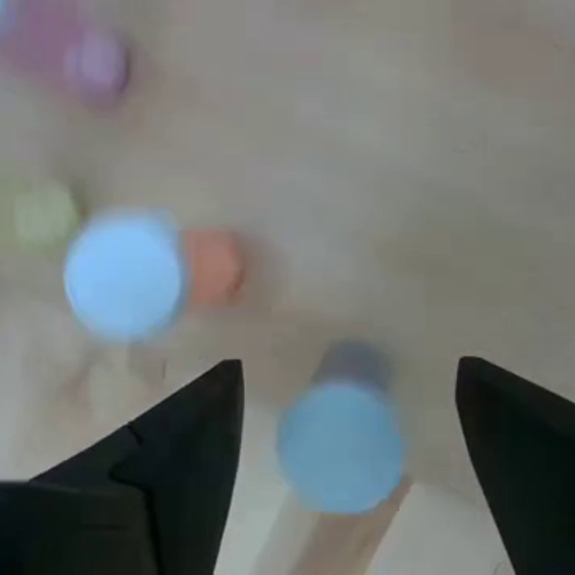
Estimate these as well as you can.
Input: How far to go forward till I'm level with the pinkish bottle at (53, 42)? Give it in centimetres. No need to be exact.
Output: 5 centimeters
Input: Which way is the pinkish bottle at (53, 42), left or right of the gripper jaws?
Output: left
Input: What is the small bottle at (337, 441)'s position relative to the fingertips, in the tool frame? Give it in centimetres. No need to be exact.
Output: left: 0 centimeters; down: 1 centimeter; back: 1 centimeter
